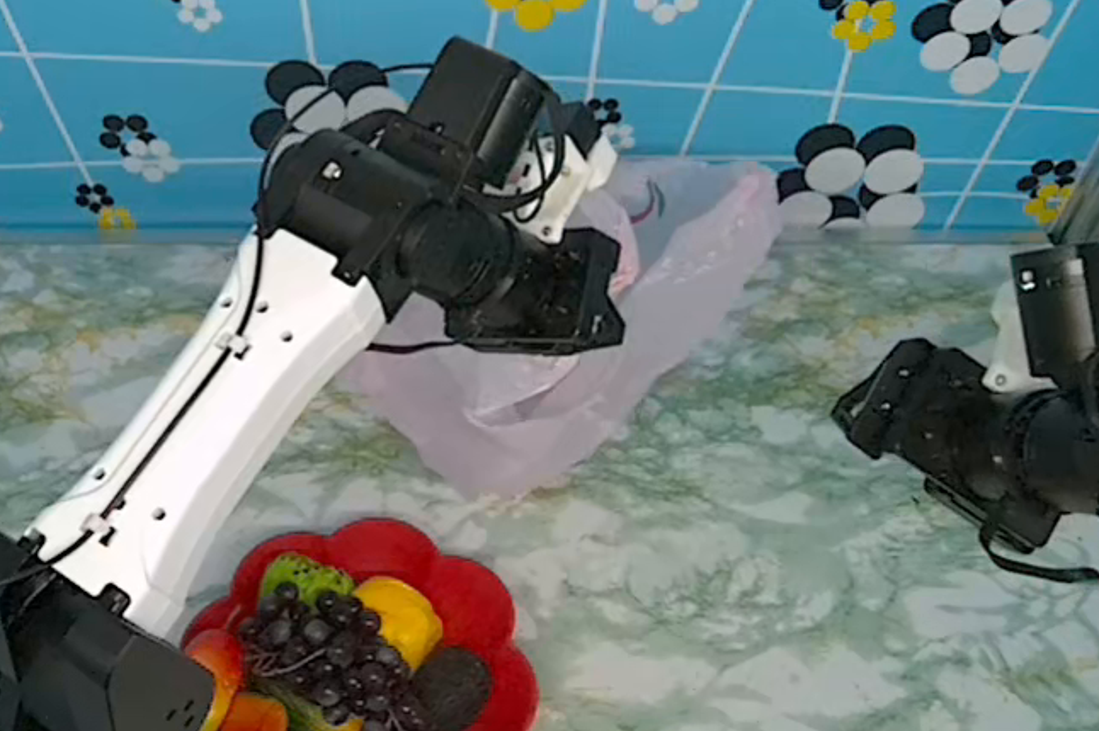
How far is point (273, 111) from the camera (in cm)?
116.6
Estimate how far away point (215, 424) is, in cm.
53.5
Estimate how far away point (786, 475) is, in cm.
105.5
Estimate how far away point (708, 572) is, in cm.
99.9
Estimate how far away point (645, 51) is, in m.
1.111
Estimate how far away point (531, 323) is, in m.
0.699
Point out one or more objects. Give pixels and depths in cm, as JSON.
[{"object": "red flower-shaped plate", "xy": [468, 599], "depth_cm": 93.3}, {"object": "dark purple grape bunch", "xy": [327, 645], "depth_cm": 84.8}, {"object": "green fruit", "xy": [312, 577], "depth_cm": 91.5}, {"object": "yellow lemon", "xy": [409, 623], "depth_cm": 89.8}, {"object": "red orange pepper fruit", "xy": [252, 730], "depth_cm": 84.2}]
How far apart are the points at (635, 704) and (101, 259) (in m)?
0.645
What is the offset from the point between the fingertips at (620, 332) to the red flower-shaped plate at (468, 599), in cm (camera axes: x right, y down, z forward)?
-8.6, 19.7, 15.3
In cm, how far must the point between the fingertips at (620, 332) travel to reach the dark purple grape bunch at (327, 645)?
29.0
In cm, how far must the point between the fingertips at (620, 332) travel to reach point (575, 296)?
10.8
